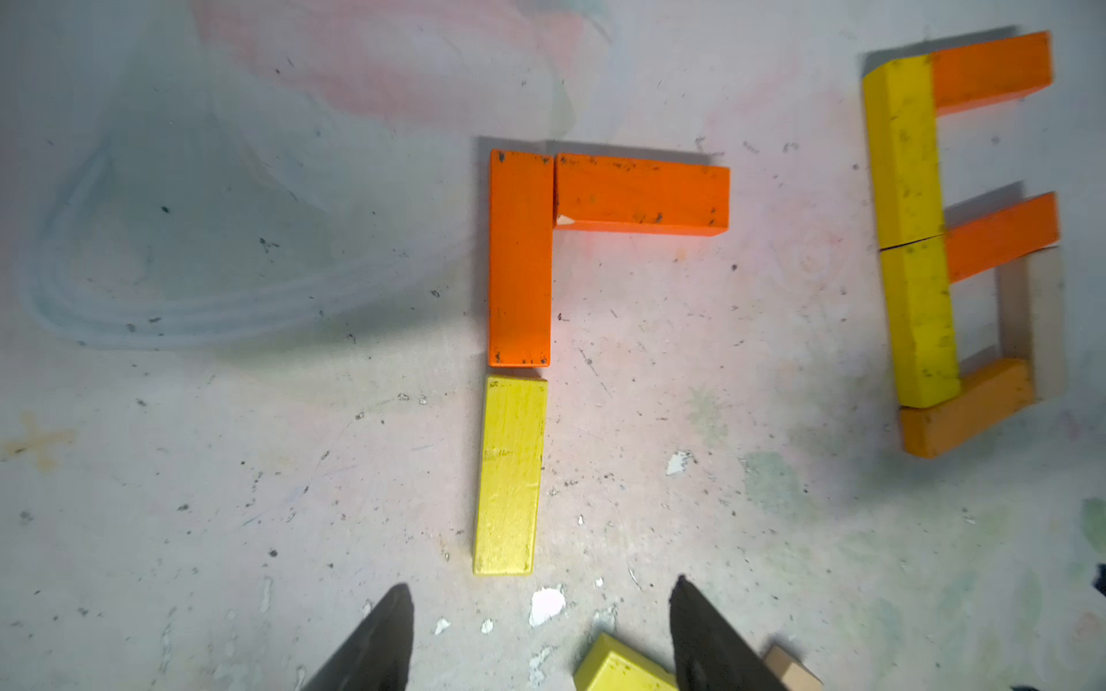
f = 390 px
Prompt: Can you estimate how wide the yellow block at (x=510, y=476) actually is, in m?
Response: 0.029 metres

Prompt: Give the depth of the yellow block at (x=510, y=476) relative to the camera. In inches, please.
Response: 7.1 inches

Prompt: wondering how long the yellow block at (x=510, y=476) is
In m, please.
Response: 0.088 metres

